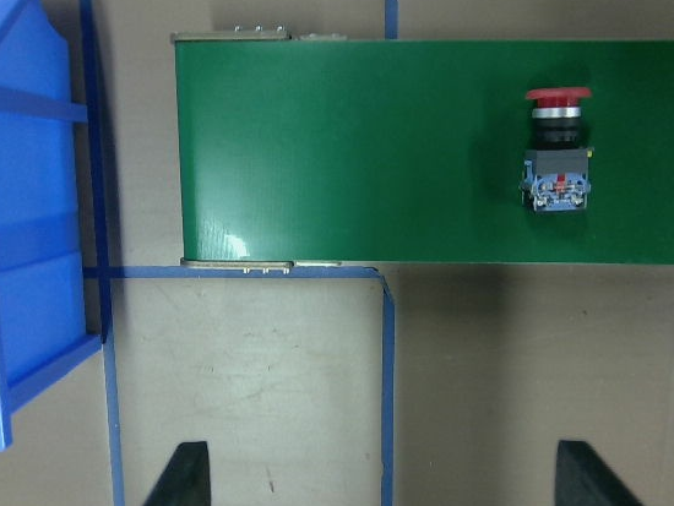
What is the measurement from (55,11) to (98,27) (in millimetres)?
36

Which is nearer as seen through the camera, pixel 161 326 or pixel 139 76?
pixel 139 76

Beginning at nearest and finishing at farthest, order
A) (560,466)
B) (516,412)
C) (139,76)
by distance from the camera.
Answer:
(560,466), (139,76), (516,412)

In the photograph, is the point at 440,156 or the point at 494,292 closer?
the point at 440,156

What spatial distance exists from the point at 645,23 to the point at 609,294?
0.212m

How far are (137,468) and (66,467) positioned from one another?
65mm

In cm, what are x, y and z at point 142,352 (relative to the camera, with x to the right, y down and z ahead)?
(-16.7, 8.5, 49.1)

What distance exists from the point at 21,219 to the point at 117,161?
0.100 m

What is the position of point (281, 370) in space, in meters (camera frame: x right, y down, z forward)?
(-0.048, 0.101, 0.487)

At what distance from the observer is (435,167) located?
385 millimetres

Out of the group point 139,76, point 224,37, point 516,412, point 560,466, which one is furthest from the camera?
point 516,412

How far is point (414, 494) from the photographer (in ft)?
1.637

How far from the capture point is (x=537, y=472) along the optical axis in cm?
49.1

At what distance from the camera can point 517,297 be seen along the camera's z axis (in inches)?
18.40

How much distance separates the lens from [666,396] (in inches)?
18.67

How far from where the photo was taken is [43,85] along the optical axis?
41.2cm

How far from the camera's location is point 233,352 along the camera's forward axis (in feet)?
1.597

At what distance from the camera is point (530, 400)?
481mm

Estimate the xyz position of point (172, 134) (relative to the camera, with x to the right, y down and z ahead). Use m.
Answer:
(-0.133, -0.096, 0.459)

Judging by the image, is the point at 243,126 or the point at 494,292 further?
the point at 494,292

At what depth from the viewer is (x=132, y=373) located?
494mm

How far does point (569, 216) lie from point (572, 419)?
0.197m

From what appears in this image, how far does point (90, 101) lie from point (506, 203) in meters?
0.334
